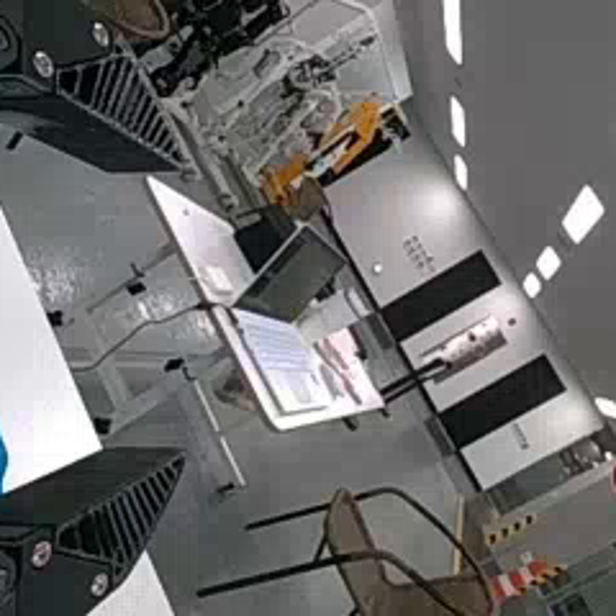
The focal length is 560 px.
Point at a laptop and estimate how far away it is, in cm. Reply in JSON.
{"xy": [306, 263], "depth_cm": 125.0}
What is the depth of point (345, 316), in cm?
157.6
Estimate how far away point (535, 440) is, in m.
9.31
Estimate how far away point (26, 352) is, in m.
0.45
